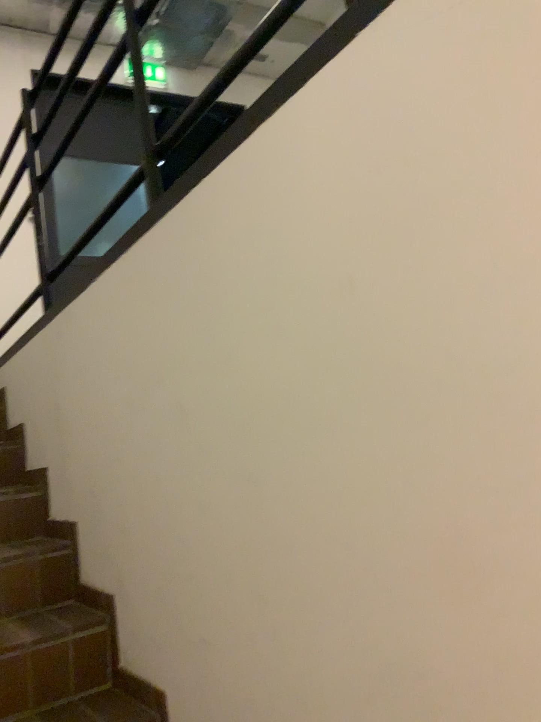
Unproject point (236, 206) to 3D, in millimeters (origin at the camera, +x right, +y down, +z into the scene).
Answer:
(-61, -276, 1127)

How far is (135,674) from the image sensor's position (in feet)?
5.15

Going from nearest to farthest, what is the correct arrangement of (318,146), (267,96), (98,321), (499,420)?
(499,420)
(318,146)
(267,96)
(98,321)

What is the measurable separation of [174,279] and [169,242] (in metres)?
0.10

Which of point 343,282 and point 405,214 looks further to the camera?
point 343,282

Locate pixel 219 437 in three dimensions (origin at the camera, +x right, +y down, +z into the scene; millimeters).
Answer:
(-98, 167, 1198)

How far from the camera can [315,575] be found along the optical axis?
96 centimetres

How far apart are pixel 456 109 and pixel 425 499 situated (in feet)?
1.58

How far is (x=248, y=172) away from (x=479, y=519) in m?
0.71

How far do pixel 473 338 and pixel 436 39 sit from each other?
0.38 metres

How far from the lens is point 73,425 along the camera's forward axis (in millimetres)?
1979

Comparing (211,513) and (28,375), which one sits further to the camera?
(28,375)

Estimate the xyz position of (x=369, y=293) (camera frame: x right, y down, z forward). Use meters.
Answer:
(0.14, -0.08, 0.84)

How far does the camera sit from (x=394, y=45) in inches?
31.7

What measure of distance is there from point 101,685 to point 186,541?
0.60 meters

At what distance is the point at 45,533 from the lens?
6.68 ft

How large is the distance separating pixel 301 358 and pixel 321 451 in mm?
151

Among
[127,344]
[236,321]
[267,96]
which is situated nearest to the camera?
[267,96]

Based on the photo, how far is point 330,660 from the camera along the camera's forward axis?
3.08 ft

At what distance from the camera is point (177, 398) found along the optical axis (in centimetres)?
135

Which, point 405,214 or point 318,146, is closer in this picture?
point 405,214

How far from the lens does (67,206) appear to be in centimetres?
448

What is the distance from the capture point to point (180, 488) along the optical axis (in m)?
1.35
